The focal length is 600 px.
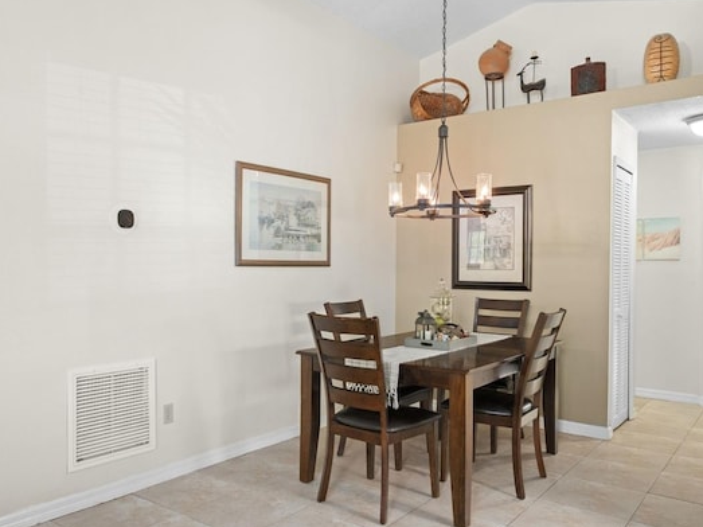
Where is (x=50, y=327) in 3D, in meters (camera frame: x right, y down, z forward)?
(-1.48, 0.31, 2.89)

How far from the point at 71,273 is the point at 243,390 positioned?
144 cm

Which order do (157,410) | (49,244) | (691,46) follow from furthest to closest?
(691,46)
(157,410)
(49,244)

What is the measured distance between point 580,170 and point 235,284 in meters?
2.65

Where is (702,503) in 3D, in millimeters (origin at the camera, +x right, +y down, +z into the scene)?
(1839, 1260, 3180)

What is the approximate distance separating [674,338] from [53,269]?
17.1ft

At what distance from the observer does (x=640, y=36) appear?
181 inches

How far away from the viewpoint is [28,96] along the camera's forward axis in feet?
9.22

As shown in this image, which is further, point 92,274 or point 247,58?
point 247,58

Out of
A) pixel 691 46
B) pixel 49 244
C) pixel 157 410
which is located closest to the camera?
pixel 49 244

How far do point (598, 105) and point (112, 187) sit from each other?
3.39m

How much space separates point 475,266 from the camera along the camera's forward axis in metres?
4.97

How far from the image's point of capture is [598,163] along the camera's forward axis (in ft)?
14.4

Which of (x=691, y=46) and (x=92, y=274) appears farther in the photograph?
(x=691, y=46)

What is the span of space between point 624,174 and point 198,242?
326 cm

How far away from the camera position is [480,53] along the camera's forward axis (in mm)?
5367

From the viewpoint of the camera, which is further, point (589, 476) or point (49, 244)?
point (589, 476)

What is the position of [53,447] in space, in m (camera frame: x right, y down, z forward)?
(-1.48, 0.91, 2.90)

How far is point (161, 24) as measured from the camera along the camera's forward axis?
341cm

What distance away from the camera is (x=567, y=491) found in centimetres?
332

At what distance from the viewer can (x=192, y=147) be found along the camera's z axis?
3.61 metres

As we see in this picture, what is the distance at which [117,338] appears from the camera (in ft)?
10.5

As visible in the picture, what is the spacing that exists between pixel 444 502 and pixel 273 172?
236 centimetres
